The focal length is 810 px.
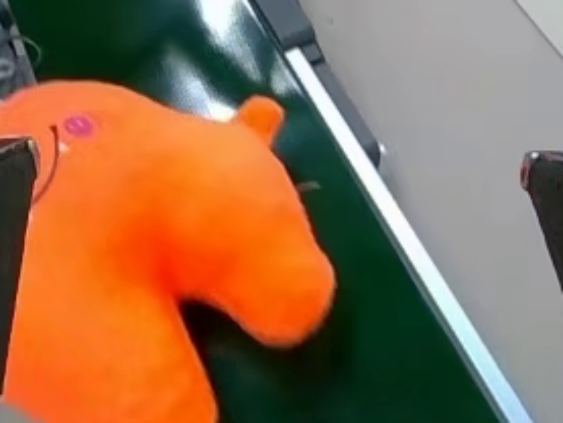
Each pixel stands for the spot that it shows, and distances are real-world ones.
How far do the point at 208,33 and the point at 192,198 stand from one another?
0.295ft

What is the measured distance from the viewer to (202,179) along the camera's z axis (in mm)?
201

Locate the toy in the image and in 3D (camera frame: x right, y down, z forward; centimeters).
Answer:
[145, 249], at (-3.4, 0.9, 19.9)

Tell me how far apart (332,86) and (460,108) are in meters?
0.082

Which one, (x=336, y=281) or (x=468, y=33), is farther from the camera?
(x=468, y=33)

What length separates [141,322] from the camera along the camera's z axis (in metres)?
0.196

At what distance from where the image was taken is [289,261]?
0.202 metres

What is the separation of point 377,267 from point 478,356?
35 mm

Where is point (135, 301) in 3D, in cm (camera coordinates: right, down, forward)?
(-3.6, 2.1, 19.7)

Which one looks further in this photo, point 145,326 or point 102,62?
point 102,62

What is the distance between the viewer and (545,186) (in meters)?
0.099

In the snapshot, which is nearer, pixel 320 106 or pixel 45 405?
pixel 45 405

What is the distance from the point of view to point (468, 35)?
1.115ft

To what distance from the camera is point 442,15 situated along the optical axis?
346mm

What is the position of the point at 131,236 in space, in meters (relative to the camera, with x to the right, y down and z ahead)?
(-0.037, 0.006, 0.197)

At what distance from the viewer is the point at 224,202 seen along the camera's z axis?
0.200 m

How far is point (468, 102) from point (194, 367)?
17.5 cm

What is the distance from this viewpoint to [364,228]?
235 millimetres
